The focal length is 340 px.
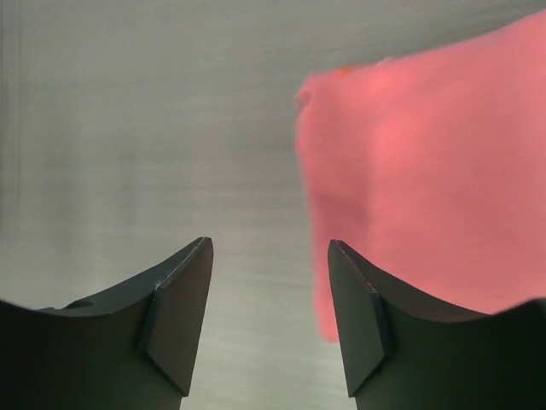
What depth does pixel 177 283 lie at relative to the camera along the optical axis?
9.6 centimetres

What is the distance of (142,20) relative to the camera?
43.3 cm

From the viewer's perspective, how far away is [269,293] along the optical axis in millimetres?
384

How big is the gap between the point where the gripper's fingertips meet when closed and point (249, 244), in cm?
24.4

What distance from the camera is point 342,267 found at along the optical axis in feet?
0.389

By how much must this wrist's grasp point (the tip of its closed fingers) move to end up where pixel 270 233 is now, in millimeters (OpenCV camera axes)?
(-1, 15, 232)

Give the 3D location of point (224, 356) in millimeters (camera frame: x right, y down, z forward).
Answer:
(-60, 185, 404)

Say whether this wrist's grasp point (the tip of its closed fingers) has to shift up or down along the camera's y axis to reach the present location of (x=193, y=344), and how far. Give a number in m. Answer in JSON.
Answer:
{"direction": "down", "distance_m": 0.033}

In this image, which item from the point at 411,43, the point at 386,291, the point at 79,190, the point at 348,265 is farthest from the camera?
the point at 79,190

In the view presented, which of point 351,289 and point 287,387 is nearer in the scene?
point 351,289

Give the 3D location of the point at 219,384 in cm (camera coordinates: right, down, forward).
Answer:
(-6.7, 22.1, 40.7)

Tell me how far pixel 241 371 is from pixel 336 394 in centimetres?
11.3

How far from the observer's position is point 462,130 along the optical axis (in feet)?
0.911

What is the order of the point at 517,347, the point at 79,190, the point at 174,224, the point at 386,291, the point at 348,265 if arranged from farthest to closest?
1. the point at 79,190
2. the point at 174,224
3. the point at 348,265
4. the point at 386,291
5. the point at 517,347

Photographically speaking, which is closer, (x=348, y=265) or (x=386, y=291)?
(x=386, y=291)

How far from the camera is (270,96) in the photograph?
378 millimetres

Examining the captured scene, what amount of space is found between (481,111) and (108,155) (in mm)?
437

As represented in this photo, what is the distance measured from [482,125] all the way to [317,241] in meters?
0.182

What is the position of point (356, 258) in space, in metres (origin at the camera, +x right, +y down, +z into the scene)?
(0.028, 0.018, 0.112)

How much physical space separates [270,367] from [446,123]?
316 mm

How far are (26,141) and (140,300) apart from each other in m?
0.567

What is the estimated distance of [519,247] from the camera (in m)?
0.262

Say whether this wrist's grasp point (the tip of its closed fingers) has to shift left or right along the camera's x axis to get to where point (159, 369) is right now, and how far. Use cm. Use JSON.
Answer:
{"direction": "left", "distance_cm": 2.6}

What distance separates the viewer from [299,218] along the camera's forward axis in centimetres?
37.0

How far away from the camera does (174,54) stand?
16.45 inches

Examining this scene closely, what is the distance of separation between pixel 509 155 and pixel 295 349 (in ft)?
0.930

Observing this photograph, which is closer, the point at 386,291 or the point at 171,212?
the point at 386,291
